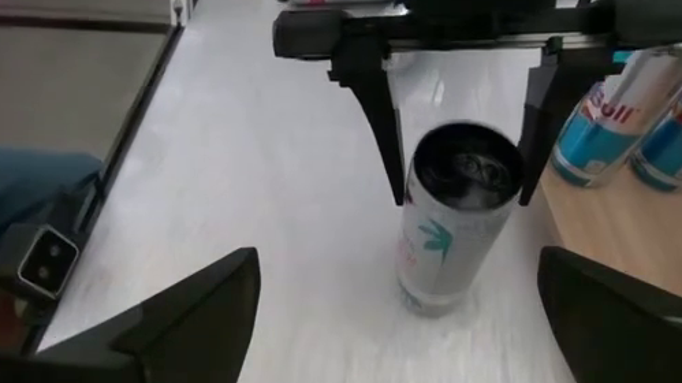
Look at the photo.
What depth does the camera see the spot at 533,123 at (millimeters)? 228
I want to know how far the spot at 382,130 is from the camera. I need it in millimeters. 227
nearer the camera? the spot at 141,294 or the spot at 226,95 spot at 141,294
